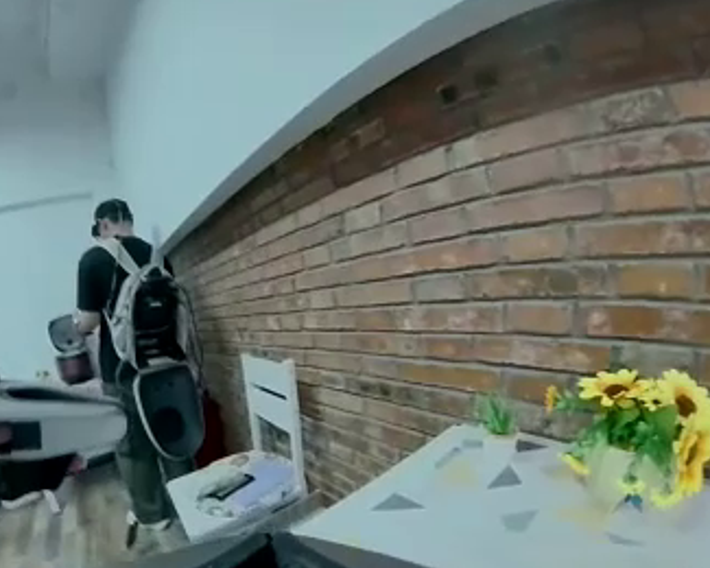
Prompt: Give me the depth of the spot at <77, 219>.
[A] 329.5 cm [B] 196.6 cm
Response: B

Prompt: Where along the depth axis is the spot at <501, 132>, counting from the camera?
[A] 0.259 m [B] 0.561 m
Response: B

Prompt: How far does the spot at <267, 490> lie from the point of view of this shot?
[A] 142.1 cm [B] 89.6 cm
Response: B

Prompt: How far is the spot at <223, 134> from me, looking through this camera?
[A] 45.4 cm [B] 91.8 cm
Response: B

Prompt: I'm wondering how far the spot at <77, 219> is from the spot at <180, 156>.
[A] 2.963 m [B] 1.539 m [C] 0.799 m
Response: B

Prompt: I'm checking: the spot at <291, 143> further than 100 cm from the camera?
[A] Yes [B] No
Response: B

